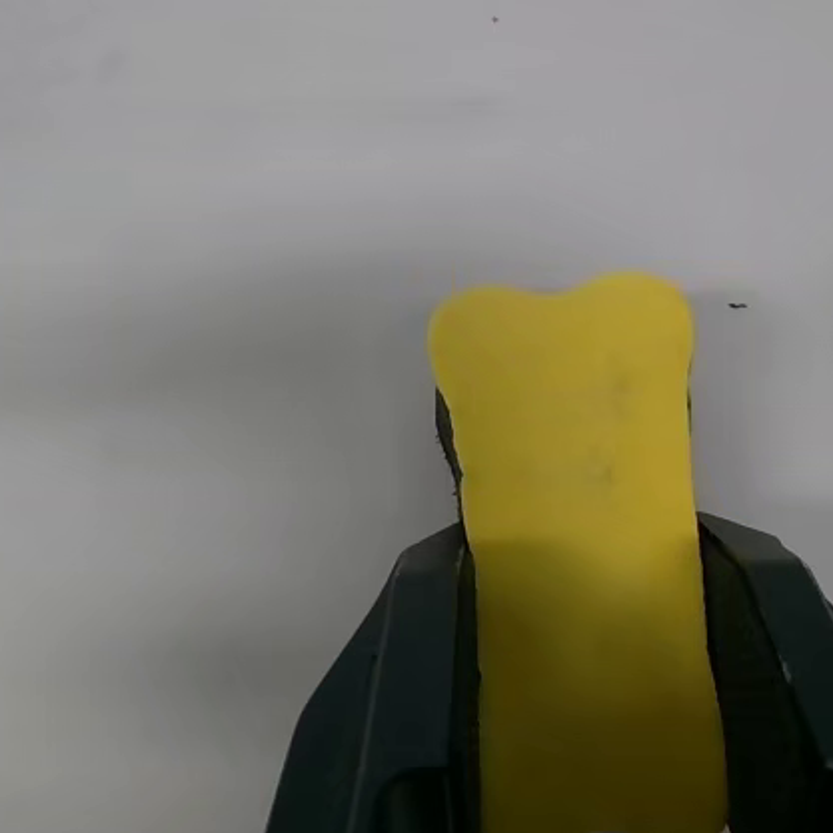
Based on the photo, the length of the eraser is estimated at 59 millimeters.
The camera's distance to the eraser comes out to 84 millimeters.
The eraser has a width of 24 millimeters.
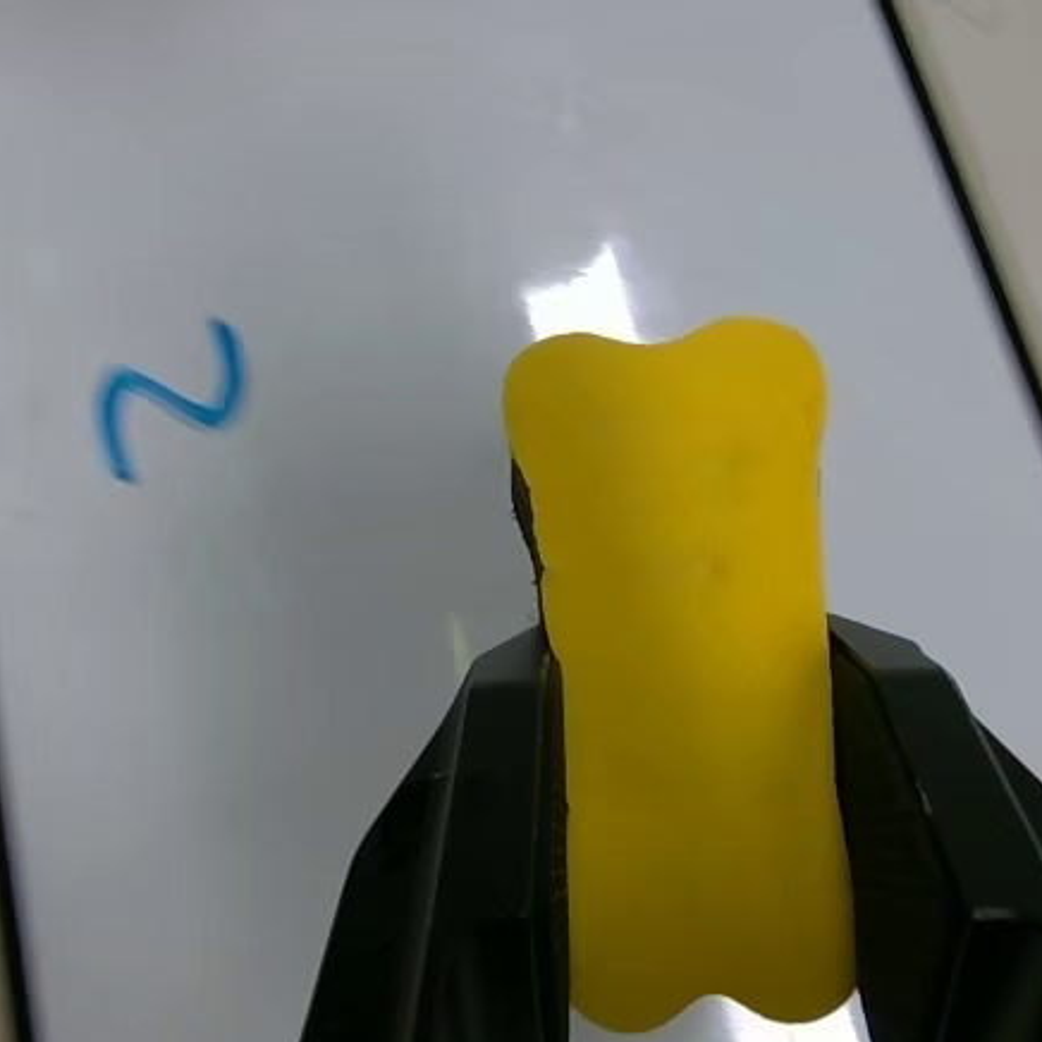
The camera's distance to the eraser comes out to 84 millimeters.
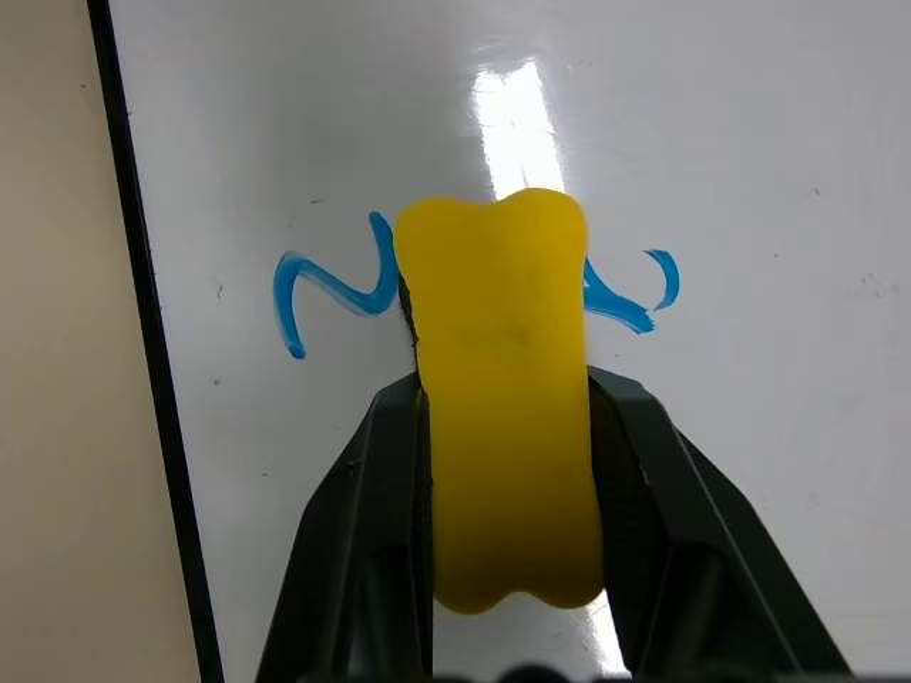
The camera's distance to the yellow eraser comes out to 82 millimeters.
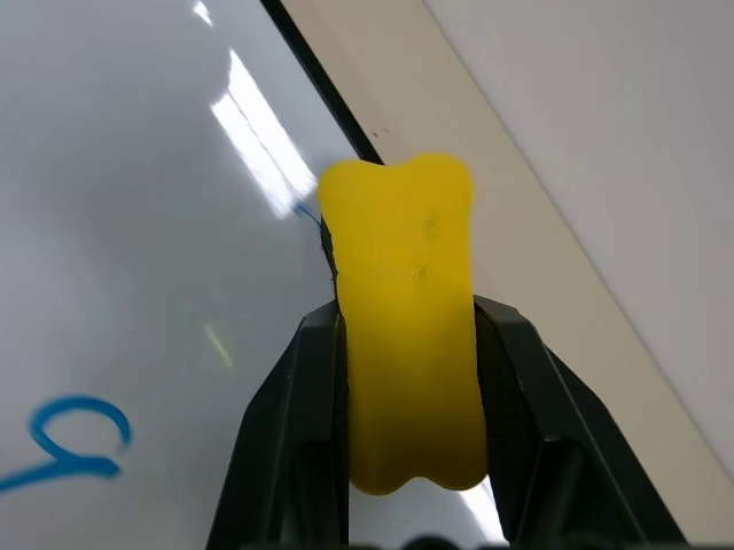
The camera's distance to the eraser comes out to 92 millimeters.
